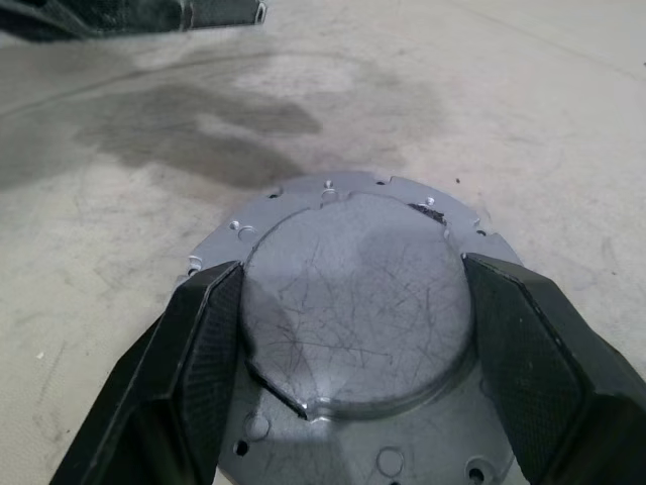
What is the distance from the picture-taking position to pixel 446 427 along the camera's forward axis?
8.2cm

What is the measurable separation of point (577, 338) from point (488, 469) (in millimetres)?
33

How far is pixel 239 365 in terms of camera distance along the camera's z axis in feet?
0.30

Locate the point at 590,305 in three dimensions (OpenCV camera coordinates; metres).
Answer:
(0.104, 0.024, 0.150)

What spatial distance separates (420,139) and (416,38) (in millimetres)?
110

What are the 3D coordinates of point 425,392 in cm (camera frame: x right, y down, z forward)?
(2.3, 3.2, 8.5)

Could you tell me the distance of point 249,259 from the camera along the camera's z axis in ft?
0.35

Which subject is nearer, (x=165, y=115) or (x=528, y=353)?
(x=528, y=353)

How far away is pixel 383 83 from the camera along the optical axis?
248 millimetres

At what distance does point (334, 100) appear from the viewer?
0.24 meters

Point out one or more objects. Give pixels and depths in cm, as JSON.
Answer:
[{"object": "lid", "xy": [353, 292], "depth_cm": 10.0}]

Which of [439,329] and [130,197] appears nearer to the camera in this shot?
[439,329]

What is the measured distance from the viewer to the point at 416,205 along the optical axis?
0.12 m

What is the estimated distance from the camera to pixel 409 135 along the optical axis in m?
0.22

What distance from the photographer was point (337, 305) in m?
0.10

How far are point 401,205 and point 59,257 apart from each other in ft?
0.49

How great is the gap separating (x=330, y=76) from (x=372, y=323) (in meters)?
0.20

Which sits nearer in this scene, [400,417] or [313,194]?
[400,417]
